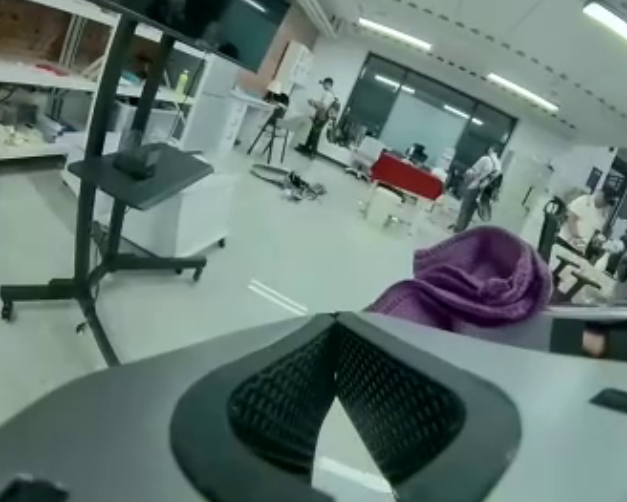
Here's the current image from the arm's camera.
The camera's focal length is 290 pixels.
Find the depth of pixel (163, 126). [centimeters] 218.8 cm.
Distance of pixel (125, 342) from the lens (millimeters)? 967 mm.
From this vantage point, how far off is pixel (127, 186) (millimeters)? 641 mm.
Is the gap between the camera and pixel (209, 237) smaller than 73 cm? Nope.
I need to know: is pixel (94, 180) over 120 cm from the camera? Nope.
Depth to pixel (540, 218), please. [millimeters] 4531 mm.
